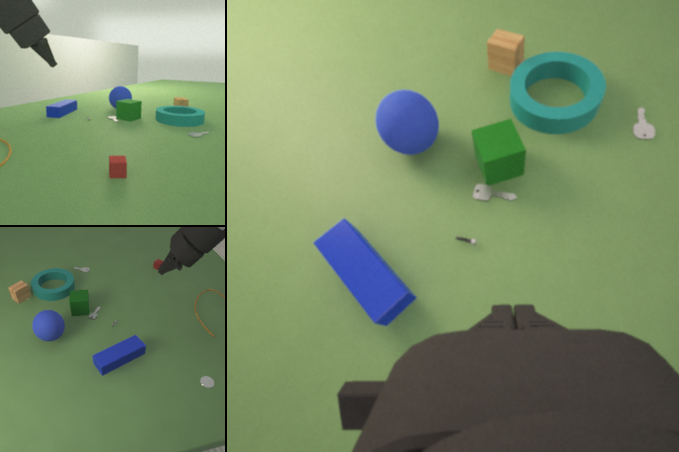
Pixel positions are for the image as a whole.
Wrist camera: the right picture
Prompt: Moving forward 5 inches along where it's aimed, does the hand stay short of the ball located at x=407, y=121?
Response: yes

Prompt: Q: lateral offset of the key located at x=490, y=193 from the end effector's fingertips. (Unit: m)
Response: 0.010 meters left

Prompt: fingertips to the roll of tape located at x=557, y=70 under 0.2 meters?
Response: no

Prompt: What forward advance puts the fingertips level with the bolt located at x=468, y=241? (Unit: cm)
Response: 15.1 centimeters

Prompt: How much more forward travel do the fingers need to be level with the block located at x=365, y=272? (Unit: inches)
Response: 4.5 inches

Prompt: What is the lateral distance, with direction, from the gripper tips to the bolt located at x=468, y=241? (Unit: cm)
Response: 3.3 centimeters left

